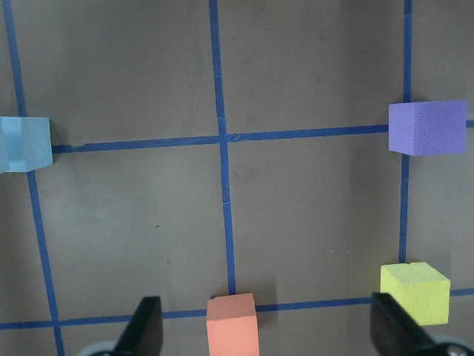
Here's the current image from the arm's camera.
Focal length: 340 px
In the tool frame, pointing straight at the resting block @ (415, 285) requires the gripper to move down.
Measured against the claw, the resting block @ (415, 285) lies right.
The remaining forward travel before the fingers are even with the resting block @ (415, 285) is 25 cm.
